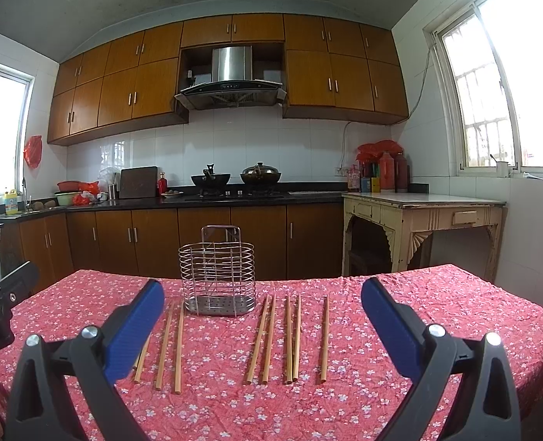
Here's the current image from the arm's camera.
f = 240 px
### Find the depth of pixel column 179, row 125.
(a) 6.4 ft
(b) 11.1 ft
a

### Find the depth of pixel column 384, row 260.
(a) 11.5 ft
(b) 3.9 ft
(c) 6.7 ft
(d) 19.7 ft
b

### Find the depth of pixel column 180, row 202.
(a) 10.6 ft
(b) 5.0 ft
b

### Find the depth of pixel column 237, row 68.
(a) 22.0 ft
(b) 10.8 ft
(c) 5.3 ft
c

### Find the depth of pixel column 454, row 308.
(a) 0.8 ft
(b) 2.9 ft
(c) 1.2 ft
(d) 1.9 ft
c

### Find the depth of pixel column 119, row 141.
(a) 11.0 ft
(b) 6.4 ft
(c) 18.9 ft
b

